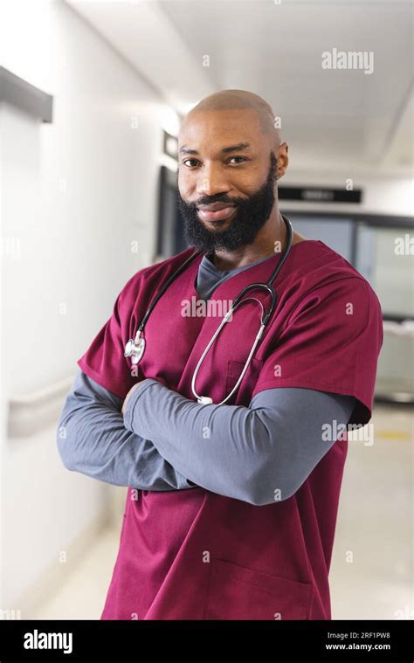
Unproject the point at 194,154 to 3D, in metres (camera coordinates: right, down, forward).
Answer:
(-0.02, -0.31, 1.20)

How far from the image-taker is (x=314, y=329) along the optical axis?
3.73 feet

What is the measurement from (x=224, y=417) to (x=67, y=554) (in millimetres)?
2555

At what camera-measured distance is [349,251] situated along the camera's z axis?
8.75 m

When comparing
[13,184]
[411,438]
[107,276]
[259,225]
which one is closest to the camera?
[259,225]

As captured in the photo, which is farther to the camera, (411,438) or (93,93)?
(411,438)

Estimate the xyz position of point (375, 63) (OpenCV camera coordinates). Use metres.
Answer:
(0.94, -1.50, 3.82)

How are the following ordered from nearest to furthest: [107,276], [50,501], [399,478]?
1. [50,501]
2. [107,276]
3. [399,478]

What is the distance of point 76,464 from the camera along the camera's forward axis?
132 cm

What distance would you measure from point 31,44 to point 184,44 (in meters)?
1.24

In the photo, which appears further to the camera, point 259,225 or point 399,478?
point 399,478

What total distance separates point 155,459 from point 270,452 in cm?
25

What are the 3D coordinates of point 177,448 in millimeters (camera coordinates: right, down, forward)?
(-49, 197, 1151)

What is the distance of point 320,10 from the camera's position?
10.0 feet

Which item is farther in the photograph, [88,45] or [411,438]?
[411,438]

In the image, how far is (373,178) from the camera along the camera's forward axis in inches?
338

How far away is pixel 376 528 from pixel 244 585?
3249 mm

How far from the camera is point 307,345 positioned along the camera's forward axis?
3.74ft

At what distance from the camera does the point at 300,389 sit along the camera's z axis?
1.11 m

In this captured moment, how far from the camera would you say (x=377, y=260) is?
862 centimetres

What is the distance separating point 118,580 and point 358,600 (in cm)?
228

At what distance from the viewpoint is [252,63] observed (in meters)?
4.04

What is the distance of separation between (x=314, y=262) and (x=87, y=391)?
528 mm
